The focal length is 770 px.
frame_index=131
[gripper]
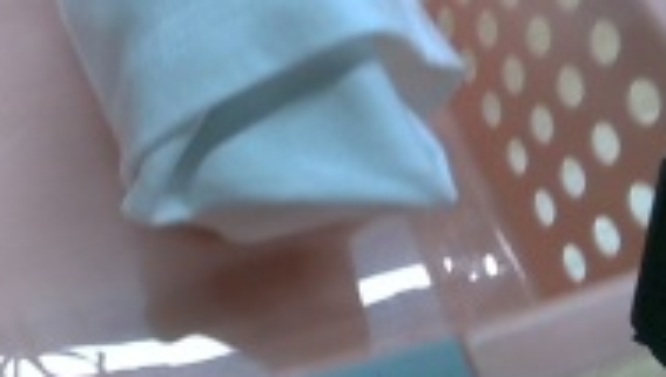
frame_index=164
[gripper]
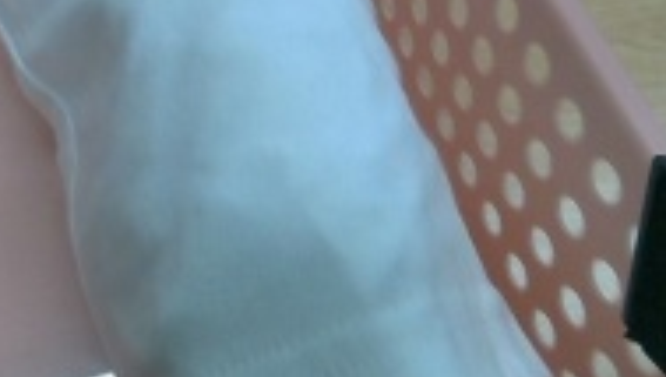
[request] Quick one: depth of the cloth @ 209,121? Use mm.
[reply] 137
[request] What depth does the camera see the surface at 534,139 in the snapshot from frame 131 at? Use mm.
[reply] 199
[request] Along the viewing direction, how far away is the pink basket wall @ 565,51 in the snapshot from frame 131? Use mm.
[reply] 180
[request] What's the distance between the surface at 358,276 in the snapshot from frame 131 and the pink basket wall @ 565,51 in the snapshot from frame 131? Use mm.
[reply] 79
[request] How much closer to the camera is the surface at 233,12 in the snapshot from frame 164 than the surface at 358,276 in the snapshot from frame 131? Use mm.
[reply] 69
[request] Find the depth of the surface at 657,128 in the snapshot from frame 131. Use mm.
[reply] 160
